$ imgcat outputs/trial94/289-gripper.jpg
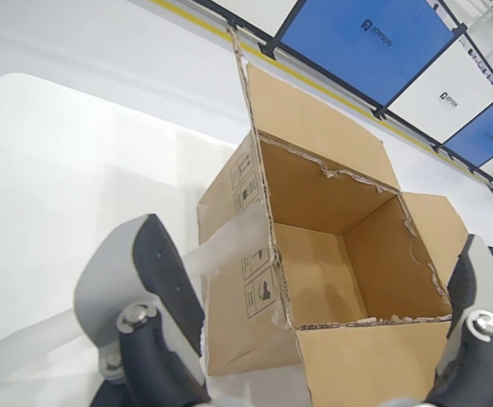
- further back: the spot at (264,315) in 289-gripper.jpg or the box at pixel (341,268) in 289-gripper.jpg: The box at pixel (341,268) in 289-gripper.jpg.
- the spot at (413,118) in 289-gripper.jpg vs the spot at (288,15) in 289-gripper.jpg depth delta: 0.91 meters.
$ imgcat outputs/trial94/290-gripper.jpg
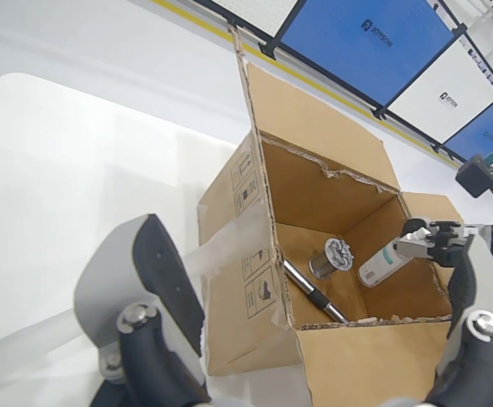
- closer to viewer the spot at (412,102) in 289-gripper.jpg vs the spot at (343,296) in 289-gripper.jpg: The spot at (343,296) in 289-gripper.jpg.
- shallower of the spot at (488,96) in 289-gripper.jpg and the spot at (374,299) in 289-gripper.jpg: The spot at (374,299) in 289-gripper.jpg.
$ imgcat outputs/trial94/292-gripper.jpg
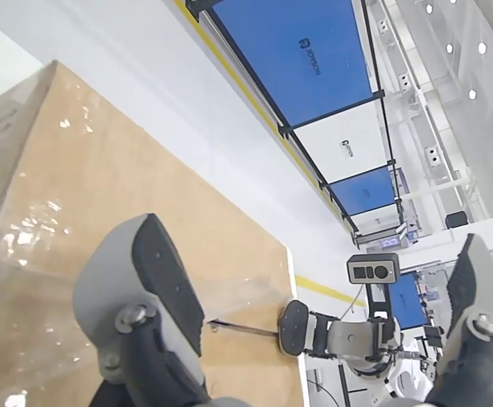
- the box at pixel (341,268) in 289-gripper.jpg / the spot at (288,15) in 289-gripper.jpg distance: 2.32 meters.
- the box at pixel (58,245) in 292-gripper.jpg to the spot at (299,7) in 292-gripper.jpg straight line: 2.53 meters.
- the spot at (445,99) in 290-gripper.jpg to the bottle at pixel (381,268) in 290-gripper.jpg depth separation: 2.57 meters.
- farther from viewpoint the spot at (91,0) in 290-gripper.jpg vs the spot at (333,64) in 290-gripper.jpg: The spot at (333,64) in 290-gripper.jpg.
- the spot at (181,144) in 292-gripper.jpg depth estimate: 1.71 meters.
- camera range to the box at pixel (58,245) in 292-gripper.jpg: 0.15 meters.
